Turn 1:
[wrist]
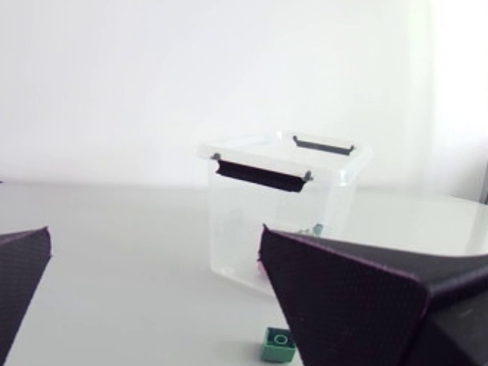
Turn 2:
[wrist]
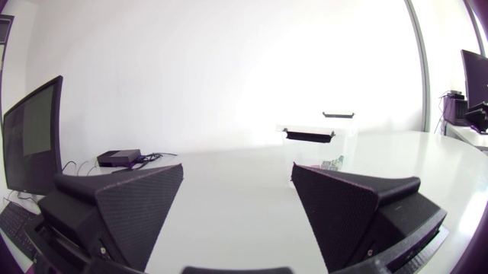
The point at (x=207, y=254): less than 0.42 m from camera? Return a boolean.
true

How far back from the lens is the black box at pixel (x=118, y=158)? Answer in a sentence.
From the lens, the black box at pixel (x=118, y=158) is about 0.669 m away.

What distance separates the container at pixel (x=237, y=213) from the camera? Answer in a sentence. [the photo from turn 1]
The scene depth at the container at pixel (x=237, y=213) is 0.411 m.

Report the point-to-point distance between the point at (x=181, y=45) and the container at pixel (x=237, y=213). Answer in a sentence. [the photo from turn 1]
A straight line from the point at (x=181, y=45) to the container at pixel (x=237, y=213) would be 0.480 m long.

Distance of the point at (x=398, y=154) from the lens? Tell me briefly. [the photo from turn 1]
The scene depth at the point at (x=398, y=154) is 1.022 m.

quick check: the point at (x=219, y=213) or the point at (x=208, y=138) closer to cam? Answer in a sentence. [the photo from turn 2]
When the point at (x=219, y=213) and the point at (x=208, y=138) are compared by distance to the camera, the closer is the point at (x=219, y=213).

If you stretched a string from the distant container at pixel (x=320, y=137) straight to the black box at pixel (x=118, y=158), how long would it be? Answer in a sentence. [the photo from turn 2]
The actual distance between the distant container at pixel (x=320, y=137) and the black box at pixel (x=118, y=158) is close to 0.819 m.

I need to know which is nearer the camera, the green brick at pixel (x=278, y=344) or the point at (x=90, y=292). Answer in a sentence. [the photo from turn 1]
Comparing the green brick at pixel (x=278, y=344) and the point at (x=90, y=292), the smaller distance from the camera belongs to the green brick at pixel (x=278, y=344).

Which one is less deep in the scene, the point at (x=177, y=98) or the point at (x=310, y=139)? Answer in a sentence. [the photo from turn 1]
Of the point at (x=177, y=98) and the point at (x=310, y=139), the one in front from the camera's view is the point at (x=310, y=139).

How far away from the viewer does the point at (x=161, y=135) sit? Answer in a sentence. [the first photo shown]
The distance from the camera to the point at (x=161, y=135) is 0.760 m.

